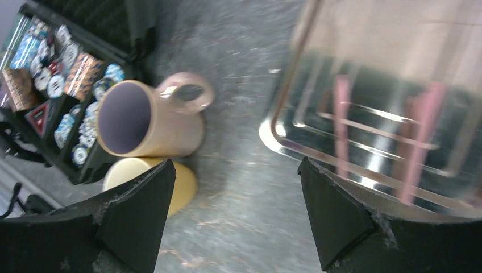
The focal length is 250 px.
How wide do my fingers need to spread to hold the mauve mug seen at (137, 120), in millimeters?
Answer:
Just about 80 millimeters.
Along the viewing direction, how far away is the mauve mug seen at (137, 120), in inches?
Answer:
Roughly 13.2 inches from the viewpoint.
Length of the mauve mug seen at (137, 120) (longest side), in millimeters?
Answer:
About 129 millimeters.
